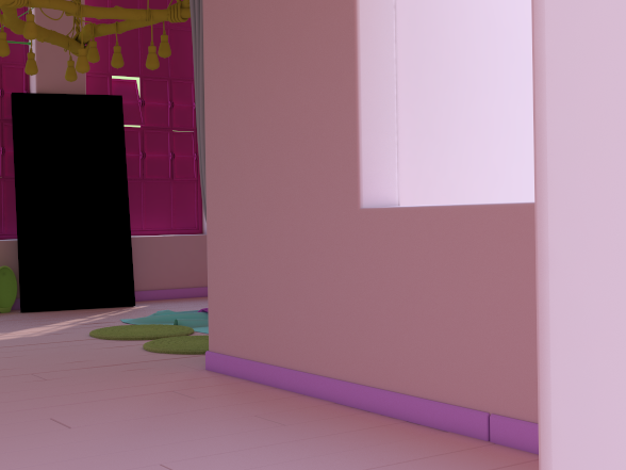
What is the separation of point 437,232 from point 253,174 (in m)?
1.42

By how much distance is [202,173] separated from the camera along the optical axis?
18.3 ft

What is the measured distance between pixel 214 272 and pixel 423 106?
1.59m

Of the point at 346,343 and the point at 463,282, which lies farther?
the point at 346,343

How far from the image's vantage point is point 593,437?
69 cm

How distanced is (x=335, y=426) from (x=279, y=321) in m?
1.01

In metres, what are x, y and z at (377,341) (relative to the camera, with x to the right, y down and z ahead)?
(0.29, 0.48, 4.30)

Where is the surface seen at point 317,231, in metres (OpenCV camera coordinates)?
(0.02, -0.02, 4.64)

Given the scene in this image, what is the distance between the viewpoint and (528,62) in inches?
203

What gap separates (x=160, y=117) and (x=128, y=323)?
10.7 feet

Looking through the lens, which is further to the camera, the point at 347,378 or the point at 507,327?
the point at 347,378

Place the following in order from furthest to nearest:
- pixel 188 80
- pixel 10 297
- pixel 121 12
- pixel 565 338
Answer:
pixel 188 80 → pixel 10 297 → pixel 121 12 → pixel 565 338

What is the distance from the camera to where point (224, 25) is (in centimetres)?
530

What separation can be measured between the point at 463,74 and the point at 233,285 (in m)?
1.69

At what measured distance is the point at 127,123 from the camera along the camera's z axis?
33.5 feet

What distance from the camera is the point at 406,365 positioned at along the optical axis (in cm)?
415

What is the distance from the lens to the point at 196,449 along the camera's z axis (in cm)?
364

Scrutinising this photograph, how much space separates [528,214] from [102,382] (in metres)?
2.64

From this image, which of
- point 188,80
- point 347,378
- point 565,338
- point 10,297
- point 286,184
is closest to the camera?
point 565,338

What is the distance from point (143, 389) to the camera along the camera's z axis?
4.90 meters

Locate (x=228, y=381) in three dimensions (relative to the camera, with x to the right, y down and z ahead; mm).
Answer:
(-464, 796, 5145)

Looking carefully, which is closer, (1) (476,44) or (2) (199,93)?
(1) (476,44)

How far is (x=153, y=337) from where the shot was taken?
6930mm
